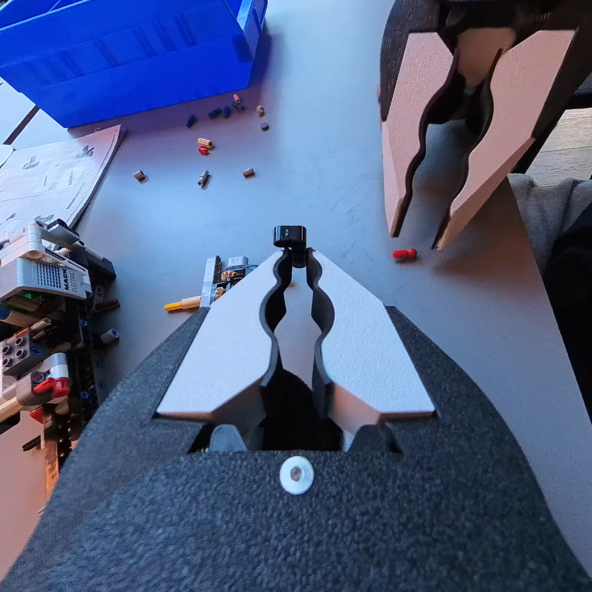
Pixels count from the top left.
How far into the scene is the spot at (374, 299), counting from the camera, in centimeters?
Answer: 10 centimeters
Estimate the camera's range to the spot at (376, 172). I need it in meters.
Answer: 0.21 meters
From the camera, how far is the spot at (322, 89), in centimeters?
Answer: 27 centimeters
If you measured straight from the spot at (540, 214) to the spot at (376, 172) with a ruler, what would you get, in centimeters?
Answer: 23 centimeters
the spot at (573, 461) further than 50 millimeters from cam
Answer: yep
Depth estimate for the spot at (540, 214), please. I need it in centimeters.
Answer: 30 centimeters
